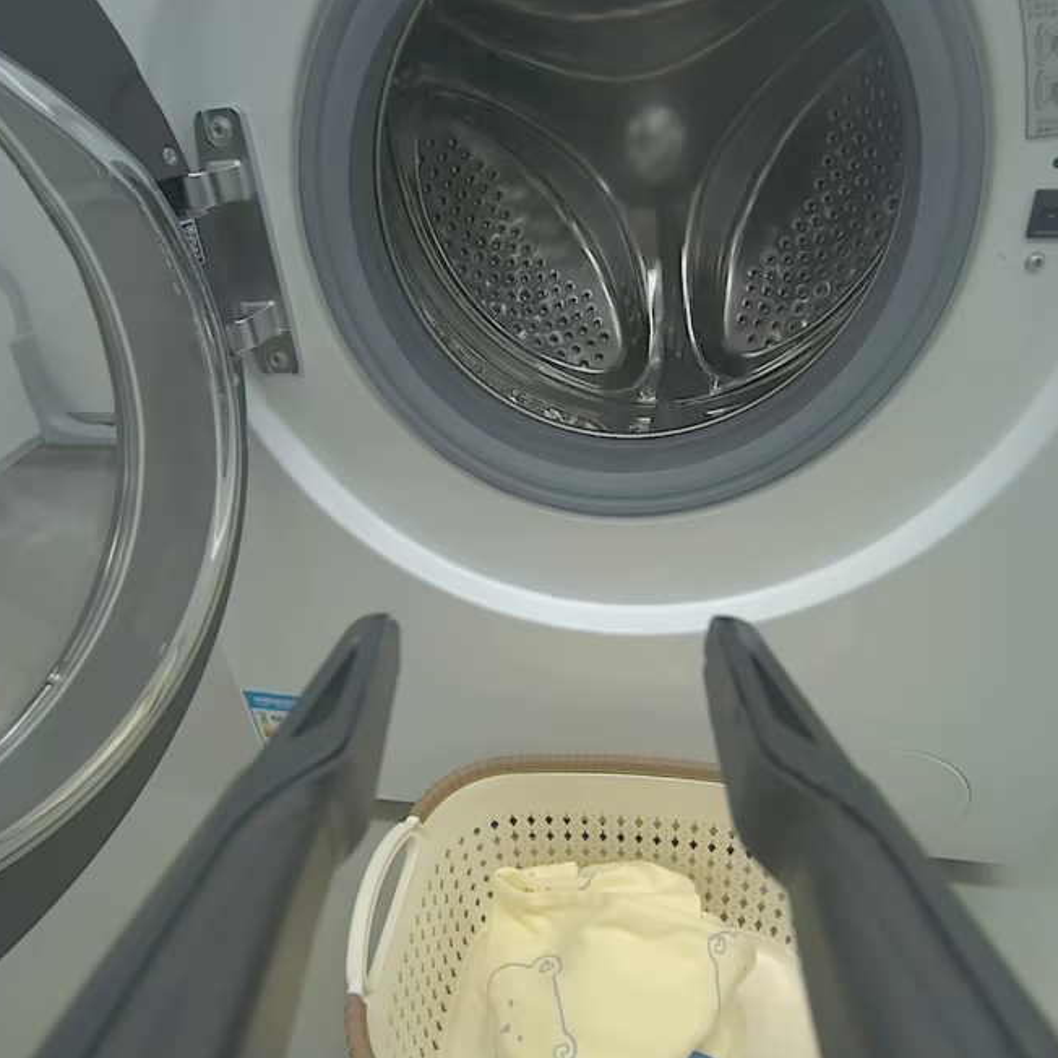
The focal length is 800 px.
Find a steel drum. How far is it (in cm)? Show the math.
Location: (649, 234)
Endpoints: (382, 197), (903, 197)
Size in the image = 903 - 382 = 521 px
True size ≈ 25.2 cm
Depth = focal length × true size / size in the image = 800 × 25.2 / 521 = 38.7 cm
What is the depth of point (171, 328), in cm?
32.8
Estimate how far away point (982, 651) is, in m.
0.458
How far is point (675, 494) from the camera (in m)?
0.463
